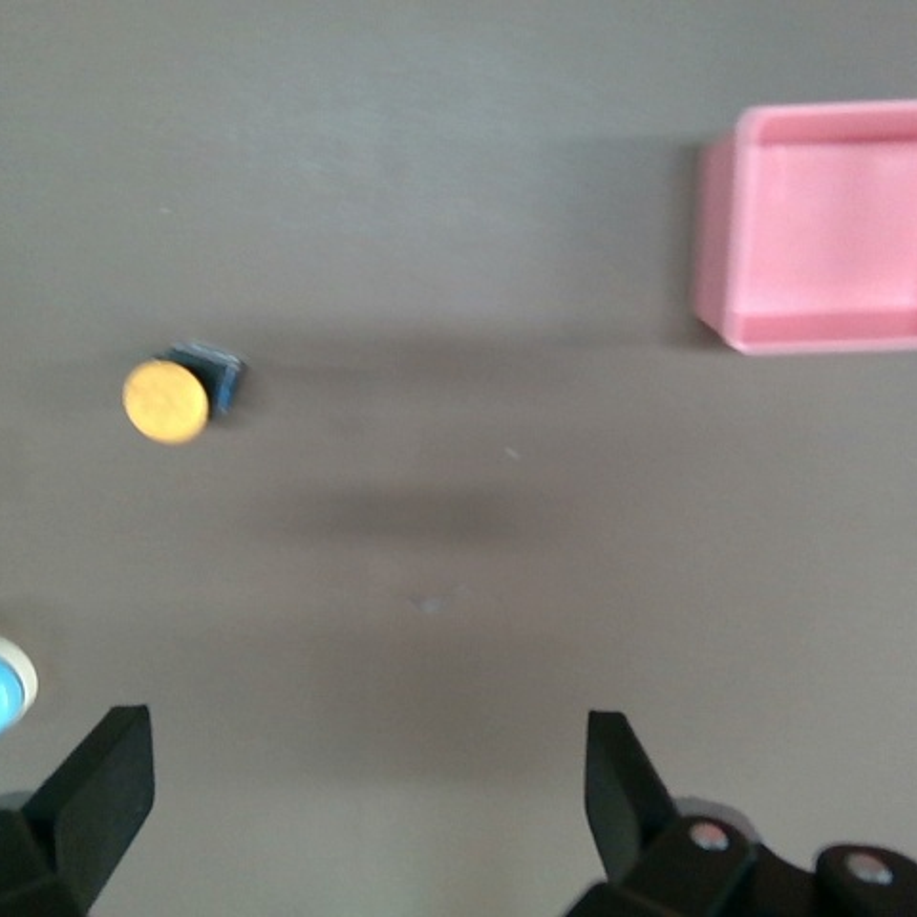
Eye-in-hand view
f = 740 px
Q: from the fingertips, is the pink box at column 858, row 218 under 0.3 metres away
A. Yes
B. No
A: B
